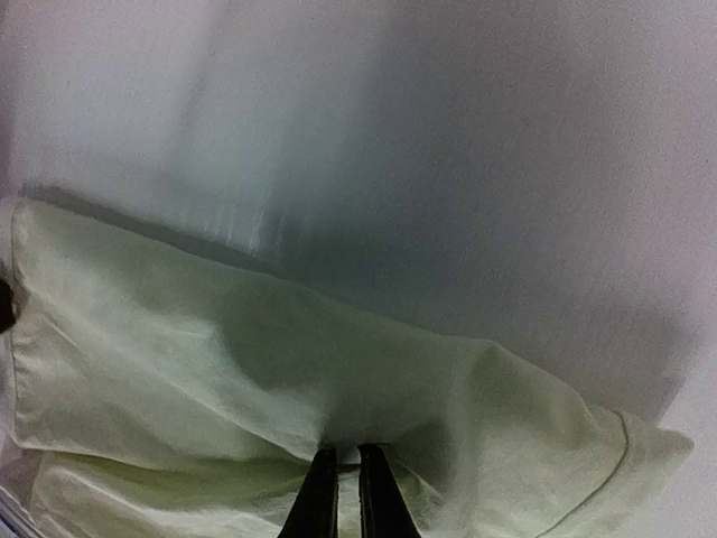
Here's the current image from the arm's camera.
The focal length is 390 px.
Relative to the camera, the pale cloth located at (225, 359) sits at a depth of 0.088 metres.
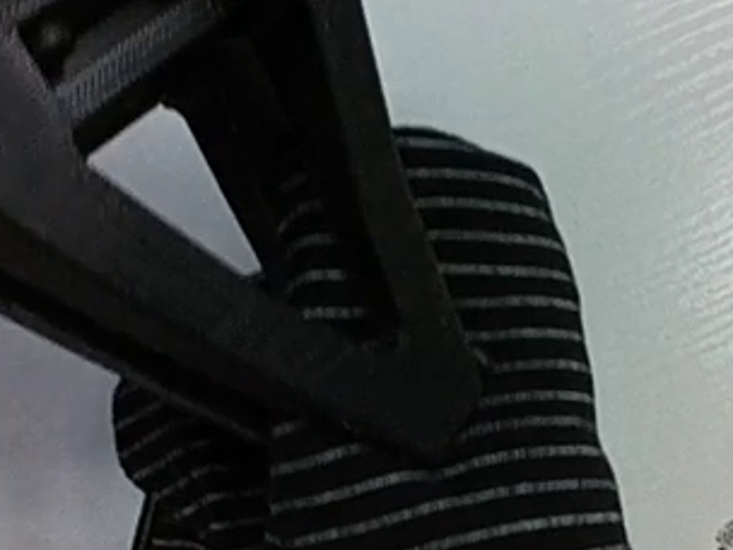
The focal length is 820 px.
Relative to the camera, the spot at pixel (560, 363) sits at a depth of 0.117 metres.
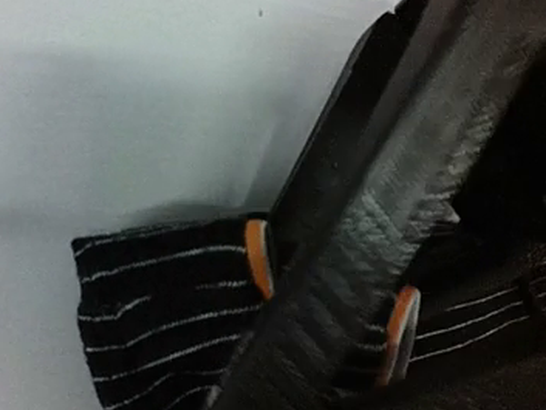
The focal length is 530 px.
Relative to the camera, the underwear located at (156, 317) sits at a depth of 0.097 metres.
